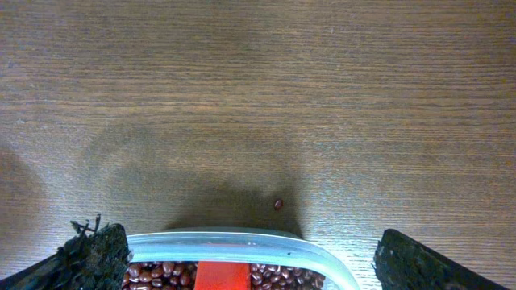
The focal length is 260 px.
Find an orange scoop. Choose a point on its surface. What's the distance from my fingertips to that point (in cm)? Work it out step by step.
Where the fingertips would meet: at (255, 240), depth ≈ 9.5 cm
Orange scoop: at (221, 275), depth ≈ 14.9 cm
Forward = object depth - fingertip depth = 14.9 - 9.5 = 5.4 cm
Right of the fingertips ≈ -1.9 cm
Down from the fingertips ≈ 4.0 cm
Total distance = sqrt(forward^2 + right^2 + down^2) = sqrt(5.4^2 + (-1.9)^2 + 4.0^2) = 7.0 cm
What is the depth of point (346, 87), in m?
0.196
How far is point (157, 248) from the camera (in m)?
0.133
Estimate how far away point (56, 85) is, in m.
0.200
